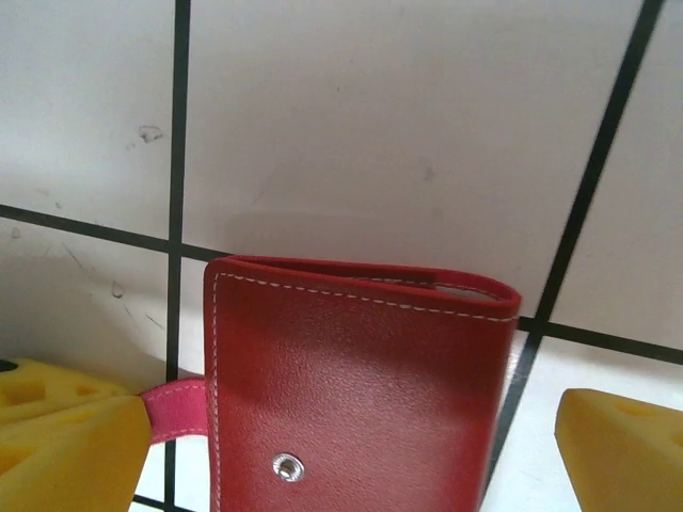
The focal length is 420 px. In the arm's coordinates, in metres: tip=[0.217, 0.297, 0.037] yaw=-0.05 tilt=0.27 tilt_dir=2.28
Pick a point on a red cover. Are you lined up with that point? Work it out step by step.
Red cover: pixel (364, 370)
Going straight down, the gripper lands at: (357, 393)
Offset right in the image ≈ 0.003 m
Offset up in the image ≈ 0.006 m
Image right, in the arm's axes = (cos(yaw), sin(yaw)) = (cos(-0.05), sin(-0.05)) = (0.999, -0.050)
Image up, in the arm's axes = (-sin(yaw), cos(yaw)) = (0.050, 0.999)
Move = offset right · image right + offset up · image up = 0.003 · (0.999, -0.050) + 0.006 · (0.050, 0.999) = (0.003, 0.006) m
Goal = tip + move = (0.217, 0.297) + (0.003, 0.006) = (0.220, 0.303) m
Length of the move = √(0.003² + 0.006²) = 0.007 m
Lined up (within 0.02 m)? 0.007 < 0.02, so yes
